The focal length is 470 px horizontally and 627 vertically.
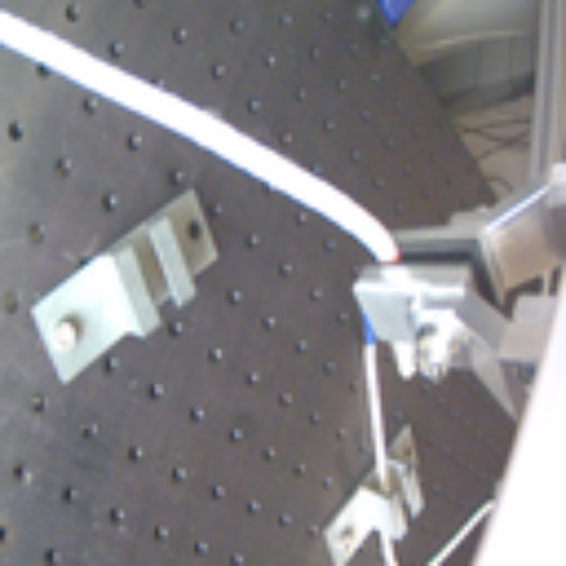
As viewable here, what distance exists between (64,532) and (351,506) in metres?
0.180

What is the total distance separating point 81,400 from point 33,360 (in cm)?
2.6

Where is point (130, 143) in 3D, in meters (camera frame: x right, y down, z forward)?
(-0.071, -0.051, 0.212)

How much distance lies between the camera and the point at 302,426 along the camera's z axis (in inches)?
10.67

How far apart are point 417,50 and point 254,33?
470mm

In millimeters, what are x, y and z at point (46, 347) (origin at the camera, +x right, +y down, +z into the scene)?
(-101, 20, 186)

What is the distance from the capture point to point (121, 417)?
207mm

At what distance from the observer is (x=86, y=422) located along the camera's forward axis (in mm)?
197

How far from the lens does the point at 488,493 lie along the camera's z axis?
41.3 centimetres

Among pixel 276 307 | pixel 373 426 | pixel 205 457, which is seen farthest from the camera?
pixel 373 426

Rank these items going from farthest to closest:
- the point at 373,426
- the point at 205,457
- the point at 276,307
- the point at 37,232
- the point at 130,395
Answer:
1. the point at 373,426
2. the point at 276,307
3. the point at 205,457
4. the point at 130,395
5. the point at 37,232

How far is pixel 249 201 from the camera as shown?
0.247m

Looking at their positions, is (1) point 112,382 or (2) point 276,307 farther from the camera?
(2) point 276,307

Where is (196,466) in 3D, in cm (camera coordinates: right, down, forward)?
(-4.2, 6.9, 23.0)

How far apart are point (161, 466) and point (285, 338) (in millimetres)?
87

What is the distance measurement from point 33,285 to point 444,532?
0.347m

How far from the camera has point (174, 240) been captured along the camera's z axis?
0.630 feet

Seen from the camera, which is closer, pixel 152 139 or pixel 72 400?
pixel 72 400

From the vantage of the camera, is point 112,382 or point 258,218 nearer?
point 112,382

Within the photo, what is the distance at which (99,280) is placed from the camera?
0.647ft

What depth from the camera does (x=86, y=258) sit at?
197 mm

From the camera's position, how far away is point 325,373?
0.280m

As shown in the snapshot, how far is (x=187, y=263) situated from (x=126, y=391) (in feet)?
0.179
